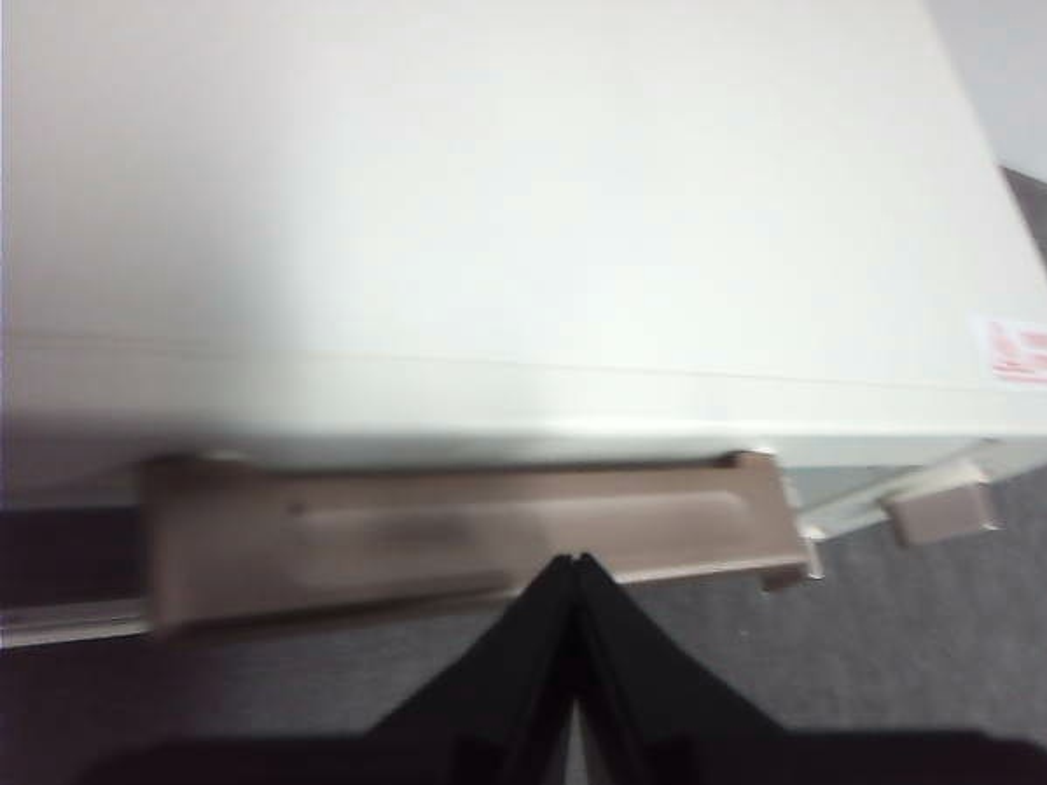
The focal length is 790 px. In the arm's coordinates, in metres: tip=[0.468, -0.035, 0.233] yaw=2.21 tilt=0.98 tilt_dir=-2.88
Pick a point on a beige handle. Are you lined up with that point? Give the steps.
Beige handle: pixel (474, 544)
Where the gripper would land if it went straight down: (550, 626)
Gap right in the image ≈ -0.011 m
Gap up in the image ≈ 0.015 m
Image right, in the arm's axes = (cos(yaw), sin(yaw)) = (cos(2.21), sin(2.21)) = (-0.597, 0.803)
Image up, in the arm's axes = (-sin(yaw), cos(yaw)) = (-0.803, -0.597)
Move = gap right × image right + gap up × image up = -0.011 × (-0.597, 0.803) + 0.015 × (-0.803, -0.597) = (-0.005, -0.018) m
Target = tip + move = (0.468, -0.035) + (-0.005, -0.018) = (0.463, -0.053) m
Length of the move = √((-0.005)² + (-0.018)²) = 0.019 m
Lined up (within 0.02 m)? 0.019 < 0.02, so yes
